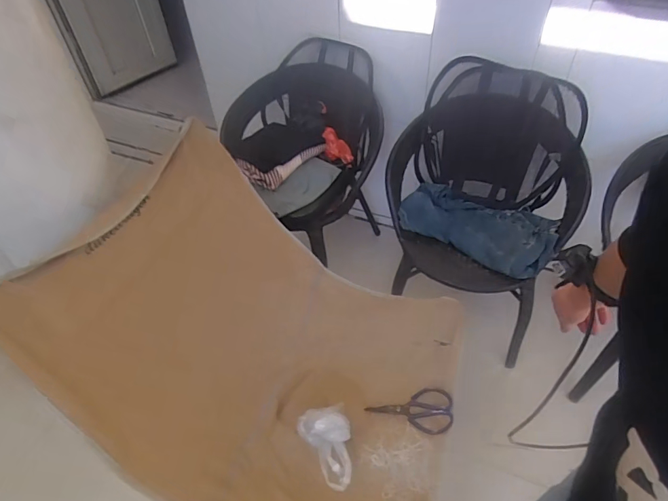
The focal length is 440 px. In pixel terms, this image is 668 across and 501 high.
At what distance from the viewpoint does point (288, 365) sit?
1.001 meters

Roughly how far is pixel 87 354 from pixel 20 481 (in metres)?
0.793

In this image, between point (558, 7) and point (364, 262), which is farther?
point (364, 262)

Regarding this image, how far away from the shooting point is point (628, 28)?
1.089 meters

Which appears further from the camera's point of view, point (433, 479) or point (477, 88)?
point (477, 88)

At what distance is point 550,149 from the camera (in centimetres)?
129.8

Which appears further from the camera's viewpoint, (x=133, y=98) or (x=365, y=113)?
(x=133, y=98)

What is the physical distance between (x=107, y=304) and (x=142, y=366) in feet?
0.405

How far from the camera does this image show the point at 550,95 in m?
1.163

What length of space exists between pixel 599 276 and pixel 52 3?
2355mm

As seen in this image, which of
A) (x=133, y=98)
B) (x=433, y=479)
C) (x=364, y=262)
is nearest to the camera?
(x=433, y=479)

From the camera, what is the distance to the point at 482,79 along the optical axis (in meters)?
1.222

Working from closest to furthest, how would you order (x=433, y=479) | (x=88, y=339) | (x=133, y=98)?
(x=88, y=339)
(x=433, y=479)
(x=133, y=98)

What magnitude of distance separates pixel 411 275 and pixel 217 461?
670mm

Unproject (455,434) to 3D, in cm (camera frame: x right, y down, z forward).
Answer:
(26.1, 39.2, 91.5)

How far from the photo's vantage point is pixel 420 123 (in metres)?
1.234

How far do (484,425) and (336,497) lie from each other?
34.2 centimetres

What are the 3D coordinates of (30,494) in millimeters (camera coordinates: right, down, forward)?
(-784, 633, 1170)

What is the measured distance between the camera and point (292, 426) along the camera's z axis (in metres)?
0.951

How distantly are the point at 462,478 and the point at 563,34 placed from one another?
1136mm

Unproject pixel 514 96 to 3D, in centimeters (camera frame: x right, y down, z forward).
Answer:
(51.7, -44.1, 122.1)

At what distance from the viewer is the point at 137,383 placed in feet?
2.463

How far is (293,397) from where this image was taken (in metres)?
0.981
